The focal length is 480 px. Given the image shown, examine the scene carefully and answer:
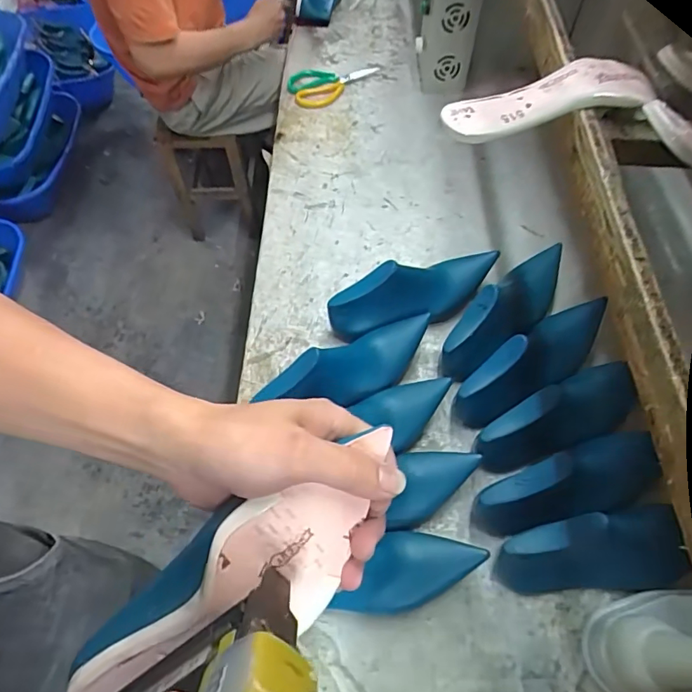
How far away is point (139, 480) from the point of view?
1.221 metres

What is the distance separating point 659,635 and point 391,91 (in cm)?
97.8

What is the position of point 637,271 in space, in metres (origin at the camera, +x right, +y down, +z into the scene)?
(0.205, -0.052, 0.339)

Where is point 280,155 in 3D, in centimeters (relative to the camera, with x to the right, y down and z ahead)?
(-11.9, -34.7, 88.3)

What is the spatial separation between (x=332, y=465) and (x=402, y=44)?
3.792 feet

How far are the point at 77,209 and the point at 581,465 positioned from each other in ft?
5.783

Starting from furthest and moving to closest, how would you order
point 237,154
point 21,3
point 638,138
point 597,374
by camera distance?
point 21,3 > point 237,154 > point 597,374 > point 638,138

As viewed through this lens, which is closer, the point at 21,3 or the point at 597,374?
the point at 597,374

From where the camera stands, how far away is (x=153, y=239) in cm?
161.5

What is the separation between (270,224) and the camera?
783 millimetres

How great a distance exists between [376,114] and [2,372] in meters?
0.832

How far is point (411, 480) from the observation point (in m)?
0.555

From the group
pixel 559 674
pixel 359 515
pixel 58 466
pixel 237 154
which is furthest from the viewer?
pixel 237 154

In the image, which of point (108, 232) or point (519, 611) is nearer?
point (519, 611)

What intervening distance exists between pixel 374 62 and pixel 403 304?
2.166 ft

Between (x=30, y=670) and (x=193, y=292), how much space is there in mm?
1260

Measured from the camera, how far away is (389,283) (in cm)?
64.1

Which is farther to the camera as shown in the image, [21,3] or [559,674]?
[21,3]

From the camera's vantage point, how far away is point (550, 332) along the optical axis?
656mm

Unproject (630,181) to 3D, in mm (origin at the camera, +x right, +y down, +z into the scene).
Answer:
(457, -264, 777)

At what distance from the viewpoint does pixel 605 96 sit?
16.39 inches

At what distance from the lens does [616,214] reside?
36.8cm

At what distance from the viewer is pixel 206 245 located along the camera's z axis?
1590 mm
